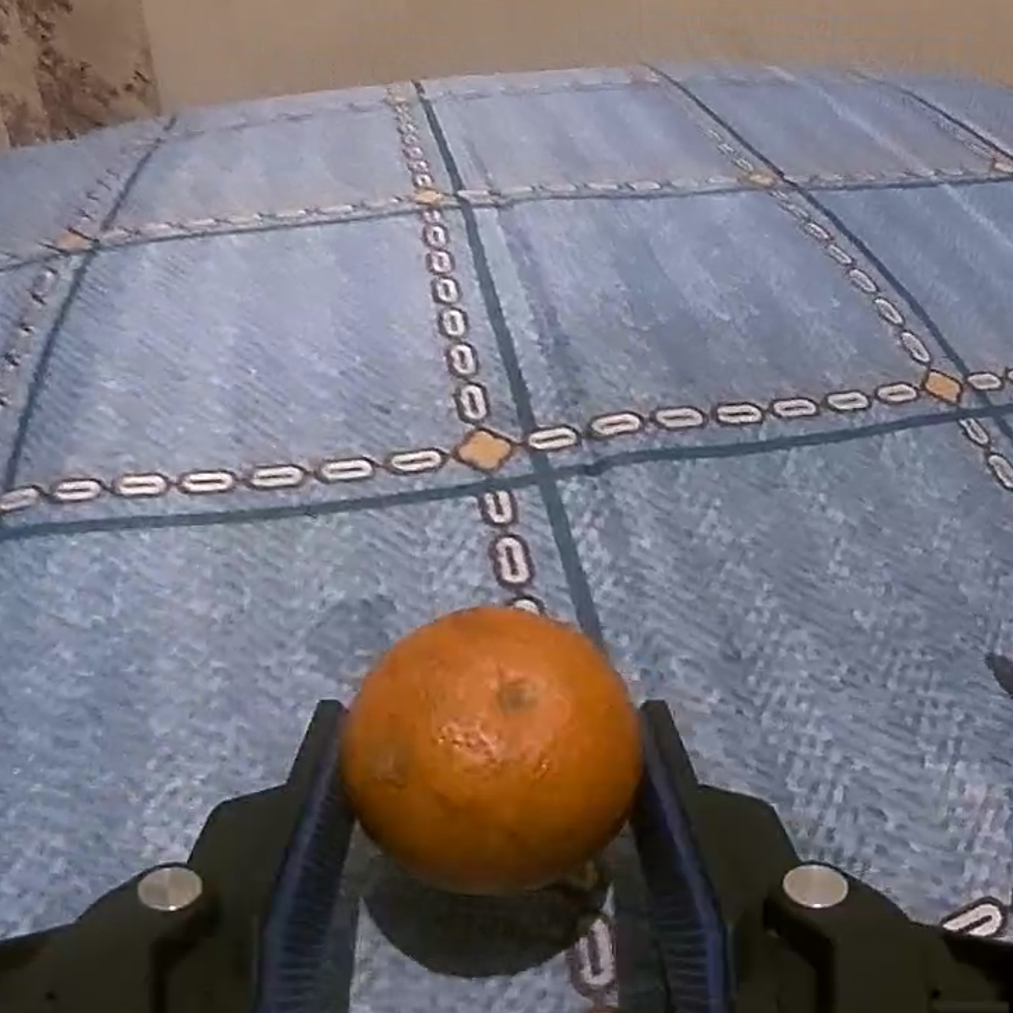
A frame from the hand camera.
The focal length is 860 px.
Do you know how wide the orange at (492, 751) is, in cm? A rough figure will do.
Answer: I'd say 4 cm.
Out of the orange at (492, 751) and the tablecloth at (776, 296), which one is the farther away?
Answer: The tablecloth, by depth.
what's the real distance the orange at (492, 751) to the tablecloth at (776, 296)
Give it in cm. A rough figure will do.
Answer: Straight line: 19 cm.
